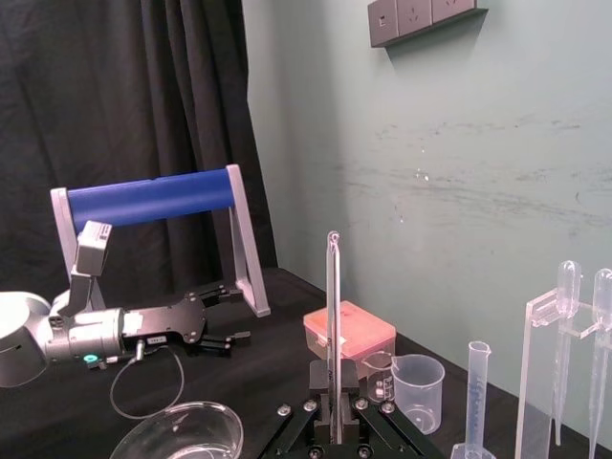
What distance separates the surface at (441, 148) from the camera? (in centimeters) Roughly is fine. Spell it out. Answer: Seventy-seven centimetres
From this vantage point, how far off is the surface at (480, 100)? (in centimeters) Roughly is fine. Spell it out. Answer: Sixty-eight centimetres
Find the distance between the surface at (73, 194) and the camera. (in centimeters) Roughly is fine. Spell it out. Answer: Fifty-nine centimetres
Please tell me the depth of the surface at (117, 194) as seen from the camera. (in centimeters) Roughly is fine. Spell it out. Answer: Sixty-one centimetres
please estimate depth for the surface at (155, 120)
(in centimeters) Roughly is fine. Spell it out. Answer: One hundred ten centimetres
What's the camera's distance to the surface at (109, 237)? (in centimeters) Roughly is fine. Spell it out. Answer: Thirty-eight centimetres
